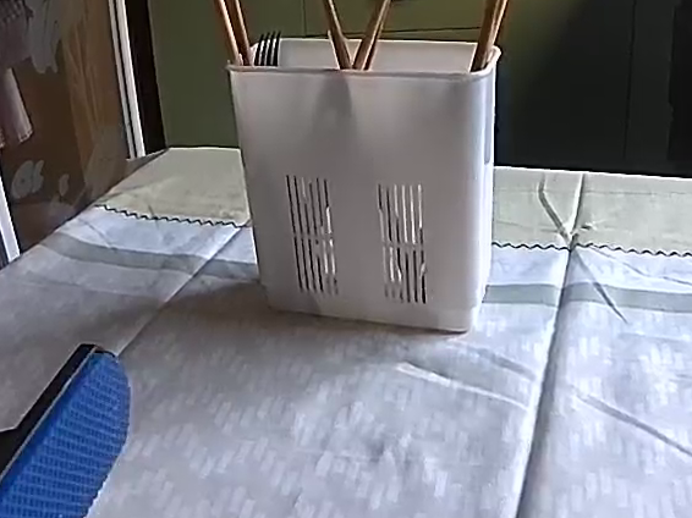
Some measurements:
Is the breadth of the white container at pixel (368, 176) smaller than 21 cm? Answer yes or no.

yes

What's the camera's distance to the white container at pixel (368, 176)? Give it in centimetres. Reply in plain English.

Relative to the camera, the white container at pixel (368, 176) sits at a depth of 40.1 cm.

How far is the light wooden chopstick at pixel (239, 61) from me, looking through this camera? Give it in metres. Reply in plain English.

The light wooden chopstick at pixel (239, 61) is at a depth of 0.399 m.

